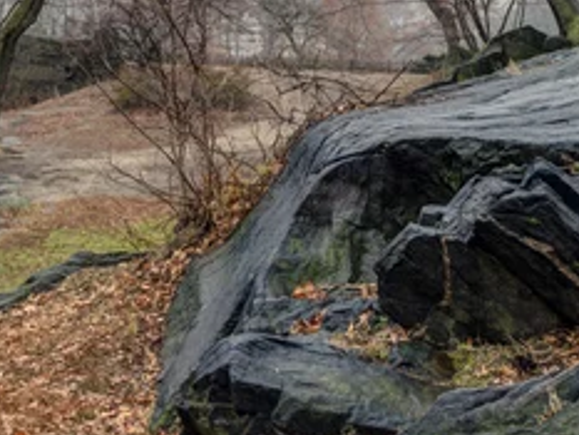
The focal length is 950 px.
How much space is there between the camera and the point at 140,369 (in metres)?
5.38

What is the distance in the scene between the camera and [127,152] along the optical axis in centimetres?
1802

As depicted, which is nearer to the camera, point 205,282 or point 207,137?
point 205,282

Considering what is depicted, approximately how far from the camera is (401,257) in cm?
365

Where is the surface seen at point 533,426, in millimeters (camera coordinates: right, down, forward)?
(582, 496, 2379)

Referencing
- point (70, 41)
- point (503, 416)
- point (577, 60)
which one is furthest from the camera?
point (70, 41)

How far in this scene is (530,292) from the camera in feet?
11.6

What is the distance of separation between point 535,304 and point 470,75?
5.52 m

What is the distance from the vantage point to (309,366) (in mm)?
3433

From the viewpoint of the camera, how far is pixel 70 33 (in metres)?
25.0

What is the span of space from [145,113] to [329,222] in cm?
1683

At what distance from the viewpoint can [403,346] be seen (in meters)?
3.59

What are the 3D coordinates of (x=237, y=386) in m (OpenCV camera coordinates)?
(-0.18, 0.58, 3.34)

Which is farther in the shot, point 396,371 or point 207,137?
point 207,137

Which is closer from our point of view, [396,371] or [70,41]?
[396,371]

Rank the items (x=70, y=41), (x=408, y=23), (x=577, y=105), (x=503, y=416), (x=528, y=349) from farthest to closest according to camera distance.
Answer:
1. (x=408, y=23)
2. (x=70, y=41)
3. (x=577, y=105)
4. (x=528, y=349)
5. (x=503, y=416)

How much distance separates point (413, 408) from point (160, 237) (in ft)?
20.3

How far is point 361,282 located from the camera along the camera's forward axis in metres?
4.54

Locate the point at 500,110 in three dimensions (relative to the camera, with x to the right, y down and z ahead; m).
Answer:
(1.17, -0.60, 5.36)

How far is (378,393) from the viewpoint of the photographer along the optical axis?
329 cm

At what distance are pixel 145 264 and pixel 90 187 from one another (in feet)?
25.5

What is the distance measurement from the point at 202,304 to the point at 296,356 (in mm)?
2085

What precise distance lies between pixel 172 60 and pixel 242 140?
1062 cm
